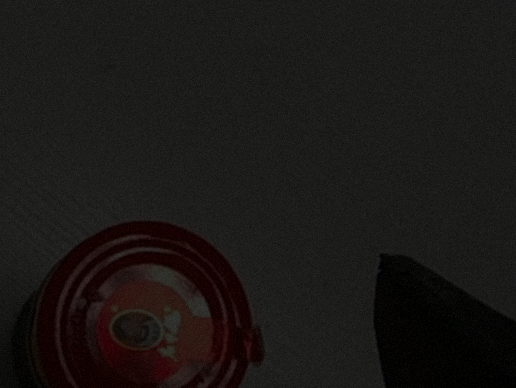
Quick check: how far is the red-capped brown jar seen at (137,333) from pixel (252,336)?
roughly 3.6 cm
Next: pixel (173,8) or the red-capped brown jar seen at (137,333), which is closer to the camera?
the red-capped brown jar seen at (137,333)
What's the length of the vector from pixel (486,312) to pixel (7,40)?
roughly 31.4 cm
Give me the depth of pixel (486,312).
roughly 11.5 cm
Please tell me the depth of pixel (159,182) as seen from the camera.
roughly 38.5 cm
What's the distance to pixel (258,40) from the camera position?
roughly 42.2 cm
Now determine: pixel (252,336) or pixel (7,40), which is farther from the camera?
pixel (7,40)
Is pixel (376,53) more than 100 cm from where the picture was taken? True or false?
false
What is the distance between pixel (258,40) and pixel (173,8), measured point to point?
roughly 4.8 cm
